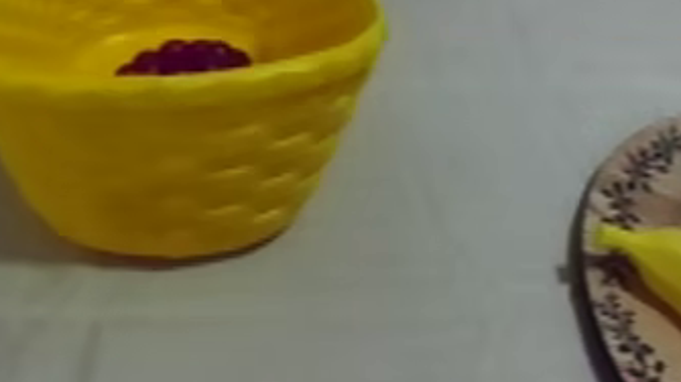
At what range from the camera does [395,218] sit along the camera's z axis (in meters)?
0.41

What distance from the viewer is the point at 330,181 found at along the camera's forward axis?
427mm

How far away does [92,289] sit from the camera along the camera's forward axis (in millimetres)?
358

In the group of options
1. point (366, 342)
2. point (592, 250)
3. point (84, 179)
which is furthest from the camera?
point (592, 250)

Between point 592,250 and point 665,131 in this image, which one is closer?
point 592,250

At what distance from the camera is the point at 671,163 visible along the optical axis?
1.496 feet

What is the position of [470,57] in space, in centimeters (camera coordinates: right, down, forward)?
(9.0, -9.1, 53.1)

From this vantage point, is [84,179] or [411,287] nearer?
[84,179]

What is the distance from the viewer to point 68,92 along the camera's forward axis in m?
0.28

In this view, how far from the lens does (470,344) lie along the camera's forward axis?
0.36m

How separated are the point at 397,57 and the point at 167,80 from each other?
0.26m

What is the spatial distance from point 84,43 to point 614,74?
1.200 ft

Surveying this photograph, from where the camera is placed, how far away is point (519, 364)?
35.0 centimetres

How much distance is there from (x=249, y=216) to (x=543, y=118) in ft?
0.73

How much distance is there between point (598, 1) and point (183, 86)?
0.44m

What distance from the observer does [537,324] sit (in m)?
0.37

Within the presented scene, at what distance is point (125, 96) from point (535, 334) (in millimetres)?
217

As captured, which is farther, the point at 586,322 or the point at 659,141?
the point at 659,141

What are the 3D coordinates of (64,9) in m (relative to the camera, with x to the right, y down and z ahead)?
(-0.171, -0.117, 0.465)

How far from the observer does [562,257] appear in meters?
0.40

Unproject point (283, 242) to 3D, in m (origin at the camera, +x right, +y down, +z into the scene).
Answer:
(-0.028, 0.026, 0.392)

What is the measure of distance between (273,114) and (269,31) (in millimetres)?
205

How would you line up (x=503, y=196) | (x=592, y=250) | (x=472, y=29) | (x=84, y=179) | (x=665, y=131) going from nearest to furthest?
1. (x=84, y=179)
2. (x=592, y=250)
3. (x=503, y=196)
4. (x=665, y=131)
5. (x=472, y=29)
